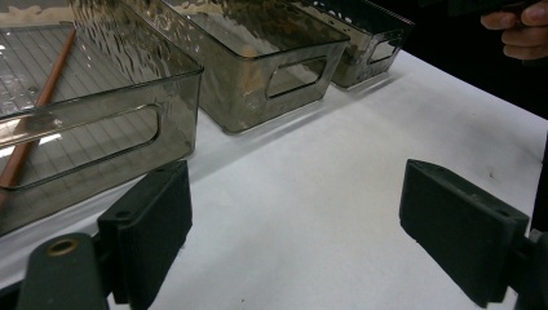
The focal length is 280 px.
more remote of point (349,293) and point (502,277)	point (349,293)
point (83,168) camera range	15.9 cm
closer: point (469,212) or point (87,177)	point (469,212)
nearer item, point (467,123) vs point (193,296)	point (193,296)
